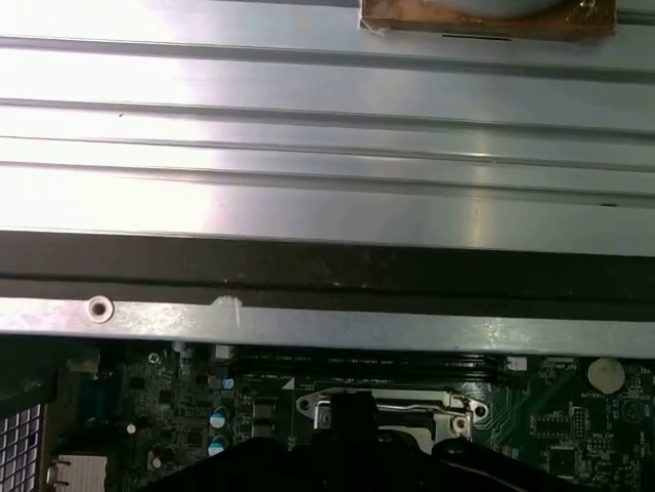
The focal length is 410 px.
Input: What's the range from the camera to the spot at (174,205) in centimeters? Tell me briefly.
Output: The distance from the camera to the spot at (174,205) is 24.8 centimetres.
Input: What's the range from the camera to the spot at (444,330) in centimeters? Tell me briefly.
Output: The distance from the camera to the spot at (444,330) is 7.2 centimetres.
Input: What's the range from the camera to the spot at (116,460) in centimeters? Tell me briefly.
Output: The distance from the camera to the spot at (116,460) is 19.6 centimetres.
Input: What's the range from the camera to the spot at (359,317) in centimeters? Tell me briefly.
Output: The distance from the camera to the spot at (359,317) is 7.3 centimetres.
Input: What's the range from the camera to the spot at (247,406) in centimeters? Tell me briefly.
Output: The distance from the camera to the spot at (247,406) is 21.5 centimetres.
